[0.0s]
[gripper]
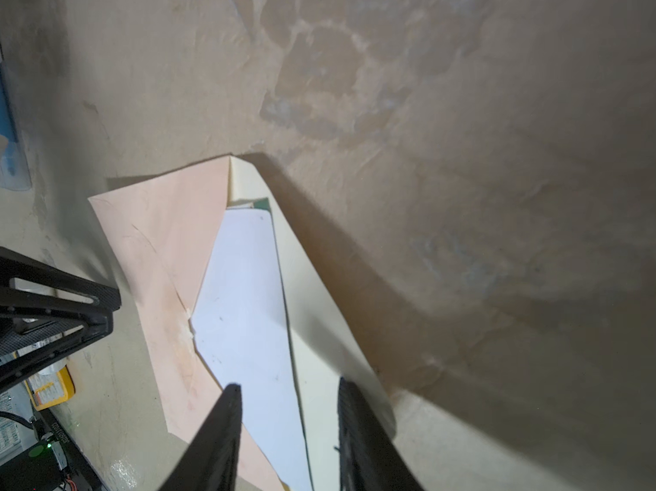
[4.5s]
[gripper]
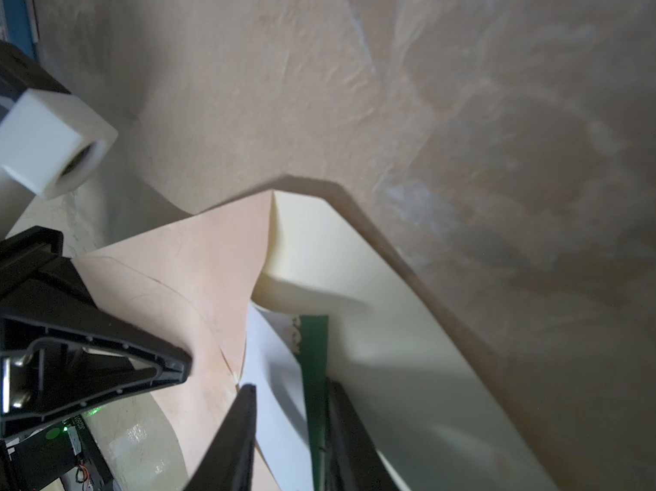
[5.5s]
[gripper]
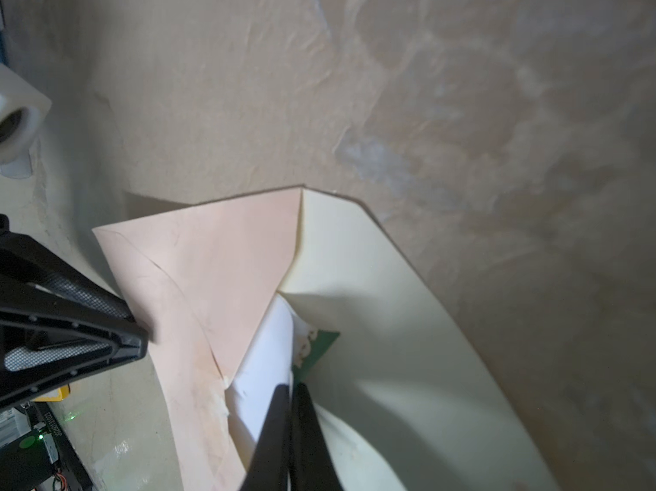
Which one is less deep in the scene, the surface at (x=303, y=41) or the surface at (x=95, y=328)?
the surface at (x=303, y=41)
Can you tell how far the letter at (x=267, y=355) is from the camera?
0.107 m
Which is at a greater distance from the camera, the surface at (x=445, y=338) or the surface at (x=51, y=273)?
the surface at (x=51, y=273)
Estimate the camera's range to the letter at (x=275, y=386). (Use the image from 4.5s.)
0.097 m
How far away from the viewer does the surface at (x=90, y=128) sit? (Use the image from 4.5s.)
0.096 m
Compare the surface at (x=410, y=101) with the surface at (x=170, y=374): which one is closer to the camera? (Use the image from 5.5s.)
the surface at (x=410, y=101)
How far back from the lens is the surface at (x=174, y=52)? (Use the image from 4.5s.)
0.105 m
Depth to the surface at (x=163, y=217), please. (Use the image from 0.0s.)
0.145 m
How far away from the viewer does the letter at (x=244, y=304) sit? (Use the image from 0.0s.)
0.131 m
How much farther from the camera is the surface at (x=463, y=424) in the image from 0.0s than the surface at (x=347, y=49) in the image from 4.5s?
0.027 m
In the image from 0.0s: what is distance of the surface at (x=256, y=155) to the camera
0.110 m
